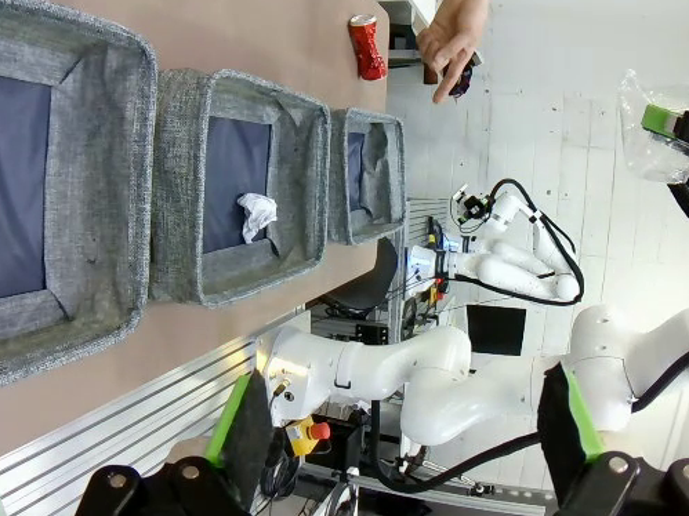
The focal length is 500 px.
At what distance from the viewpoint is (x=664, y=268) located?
3136 mm

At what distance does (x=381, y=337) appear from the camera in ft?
6.990

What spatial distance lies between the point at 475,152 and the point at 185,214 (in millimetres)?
3487

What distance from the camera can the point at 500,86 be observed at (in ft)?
11.394

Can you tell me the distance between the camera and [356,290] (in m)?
1.679

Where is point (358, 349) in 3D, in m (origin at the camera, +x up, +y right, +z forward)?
(-0.183, 0.027, 0.986)

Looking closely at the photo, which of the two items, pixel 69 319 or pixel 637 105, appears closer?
pixel 69 319

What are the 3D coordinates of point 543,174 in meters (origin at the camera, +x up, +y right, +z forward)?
(0.613, 1.451, 3.435)

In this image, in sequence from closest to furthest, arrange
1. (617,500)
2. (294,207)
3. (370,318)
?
(617,500)
(294,207)
(370,318)

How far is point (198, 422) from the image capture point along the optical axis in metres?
0.804

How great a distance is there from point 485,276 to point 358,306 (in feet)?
2.193

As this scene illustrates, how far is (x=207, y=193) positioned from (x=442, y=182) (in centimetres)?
339.8

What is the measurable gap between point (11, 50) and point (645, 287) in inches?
151.18

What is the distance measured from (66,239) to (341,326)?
6.557 ft

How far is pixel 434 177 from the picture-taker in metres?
3.805

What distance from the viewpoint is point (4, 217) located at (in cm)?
31.0

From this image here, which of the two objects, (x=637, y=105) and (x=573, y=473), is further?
(x=637, y=105)

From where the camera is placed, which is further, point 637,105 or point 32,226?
point 637,105

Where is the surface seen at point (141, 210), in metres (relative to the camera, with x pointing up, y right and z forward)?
(0.035, -0.151, 0.350)

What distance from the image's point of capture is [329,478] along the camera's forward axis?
1283mm

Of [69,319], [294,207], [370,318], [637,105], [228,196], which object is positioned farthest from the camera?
[370,318]

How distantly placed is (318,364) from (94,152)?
2.285ft

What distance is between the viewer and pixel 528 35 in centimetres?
331.1
